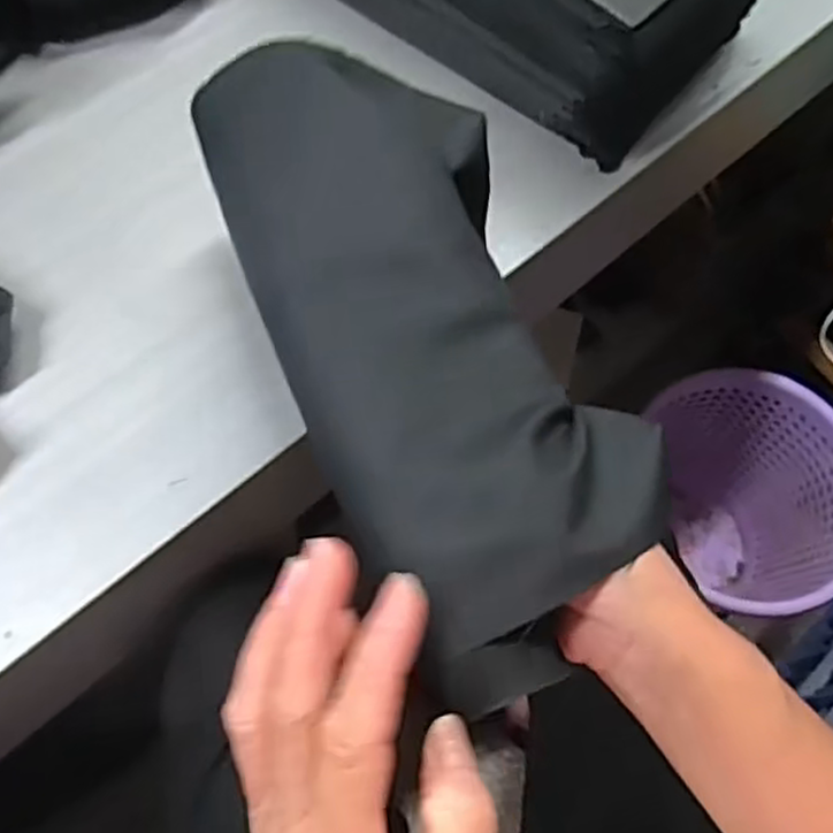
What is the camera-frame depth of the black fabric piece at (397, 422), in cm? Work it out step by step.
Edge pixels: (235, 59), (567, 669)
Real size parallel to the image plane ≈ 30.7 cm
Size in pixels = √((567 − 235)² + (669 − 59)²) = 694 px
Focal length ≈ 870 px
Distance from the camera = focal length × real size ÷ size in pixels = 870 × 30.7 ÷ 694 = 38.5 cm
